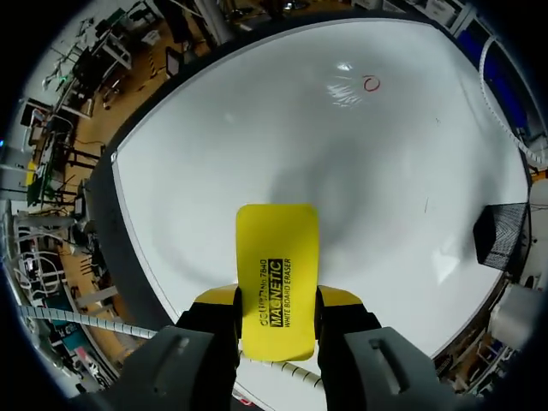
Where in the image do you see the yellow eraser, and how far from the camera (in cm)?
(276, 252), 9.2 cm

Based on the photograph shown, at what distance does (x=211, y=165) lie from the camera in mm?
180

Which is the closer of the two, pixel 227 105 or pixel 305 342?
pixel 305 342

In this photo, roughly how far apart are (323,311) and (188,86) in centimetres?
29.3

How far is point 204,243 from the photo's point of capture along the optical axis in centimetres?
17.9

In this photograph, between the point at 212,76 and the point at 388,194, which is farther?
the point at 212,76

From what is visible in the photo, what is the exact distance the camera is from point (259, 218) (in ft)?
0.312

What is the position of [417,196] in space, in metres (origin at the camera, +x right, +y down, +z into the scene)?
(0.152, -0.014, 0.155)

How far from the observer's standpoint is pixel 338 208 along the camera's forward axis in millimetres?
165

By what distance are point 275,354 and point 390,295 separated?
144 mm

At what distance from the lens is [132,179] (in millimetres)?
195

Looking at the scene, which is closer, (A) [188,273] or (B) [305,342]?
(B) [305,342]

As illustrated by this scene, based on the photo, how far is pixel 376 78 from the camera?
6.35 inches

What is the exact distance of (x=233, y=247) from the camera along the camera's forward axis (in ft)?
0.574

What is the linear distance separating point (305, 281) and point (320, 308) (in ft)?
0.057

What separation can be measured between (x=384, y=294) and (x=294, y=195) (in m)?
0.145

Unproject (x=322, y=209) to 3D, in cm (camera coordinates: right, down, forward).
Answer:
(4.1, 0.0, 16.7)

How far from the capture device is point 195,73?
0.624 feet
